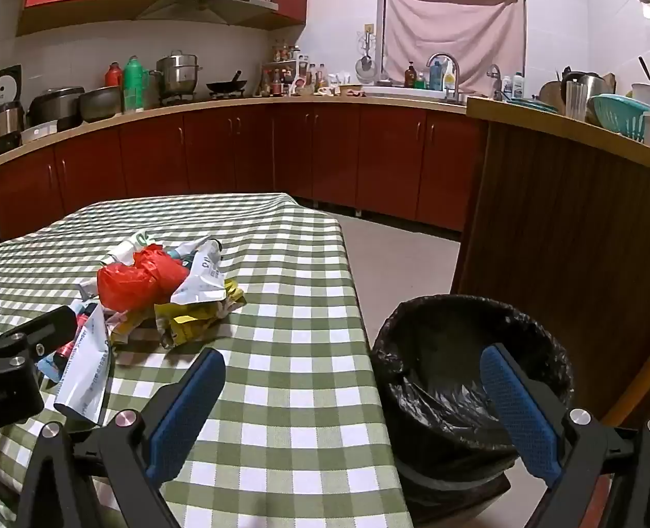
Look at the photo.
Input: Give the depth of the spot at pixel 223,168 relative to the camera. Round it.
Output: ~69 inches.
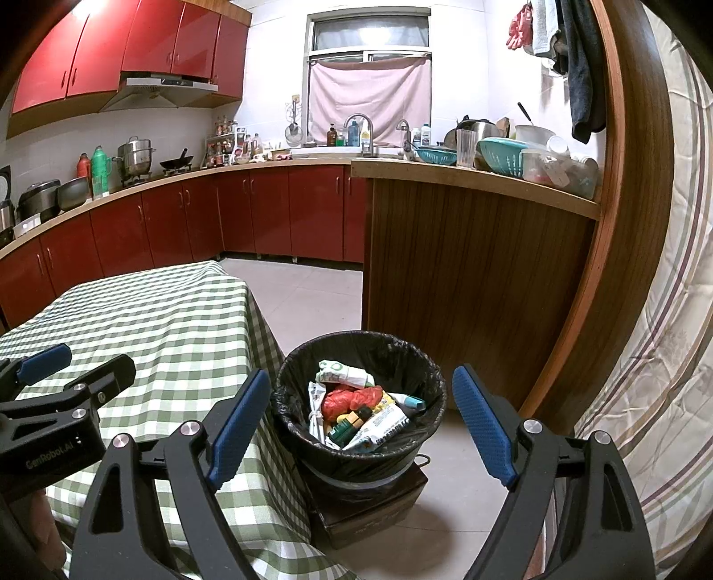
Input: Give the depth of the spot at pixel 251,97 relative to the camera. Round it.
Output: ~71 inches.
